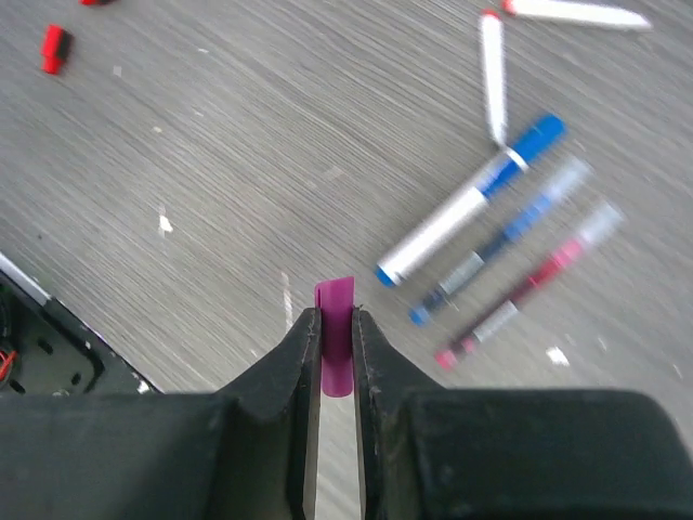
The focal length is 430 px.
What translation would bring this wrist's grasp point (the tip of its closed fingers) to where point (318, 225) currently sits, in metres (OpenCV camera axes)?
(-0.013, -0.044, 0.138)

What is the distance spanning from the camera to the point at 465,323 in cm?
27.1

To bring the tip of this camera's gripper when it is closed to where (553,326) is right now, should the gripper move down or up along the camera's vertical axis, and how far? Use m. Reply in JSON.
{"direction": "down", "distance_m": 0.020}

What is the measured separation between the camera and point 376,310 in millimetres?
281

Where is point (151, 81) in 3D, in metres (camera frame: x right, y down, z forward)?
(-0.139, -0.134, 0.308)

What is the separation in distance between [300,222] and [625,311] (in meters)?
0.211

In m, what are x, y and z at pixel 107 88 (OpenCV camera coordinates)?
(-0.174, -0.132, 0.314)

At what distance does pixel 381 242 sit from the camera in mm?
280

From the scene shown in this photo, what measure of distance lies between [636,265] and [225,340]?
26.8 cm

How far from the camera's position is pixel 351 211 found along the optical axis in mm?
283

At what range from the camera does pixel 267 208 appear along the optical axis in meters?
0.293

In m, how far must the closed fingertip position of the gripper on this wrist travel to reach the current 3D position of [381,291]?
0.134

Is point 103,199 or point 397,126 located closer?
point 397,126

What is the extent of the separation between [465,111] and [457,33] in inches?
2.01

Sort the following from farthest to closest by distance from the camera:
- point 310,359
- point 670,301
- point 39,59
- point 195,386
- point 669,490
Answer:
point 39,59 > point 195,386 > point 670,301 > point 310,359 > point 669,490

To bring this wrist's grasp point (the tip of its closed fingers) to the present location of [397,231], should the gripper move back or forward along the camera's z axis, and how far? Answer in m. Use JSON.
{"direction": "forward", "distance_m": 0.129}

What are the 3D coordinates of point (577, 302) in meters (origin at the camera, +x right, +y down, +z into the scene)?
(0.146, 0.023, 0.260)

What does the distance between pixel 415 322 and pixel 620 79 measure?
194mm

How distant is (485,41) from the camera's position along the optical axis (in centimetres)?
26.3

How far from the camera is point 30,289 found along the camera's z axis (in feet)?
1.060

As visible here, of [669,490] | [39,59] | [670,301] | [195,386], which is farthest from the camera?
[39,59]

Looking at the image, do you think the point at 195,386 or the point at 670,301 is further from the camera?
the point at 195,386

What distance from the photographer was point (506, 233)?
0.853ft

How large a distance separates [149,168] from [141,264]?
7.1cm

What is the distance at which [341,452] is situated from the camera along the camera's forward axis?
0.936ft

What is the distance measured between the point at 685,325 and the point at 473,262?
12.9 centimetres

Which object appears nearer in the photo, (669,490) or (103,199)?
(669,490)
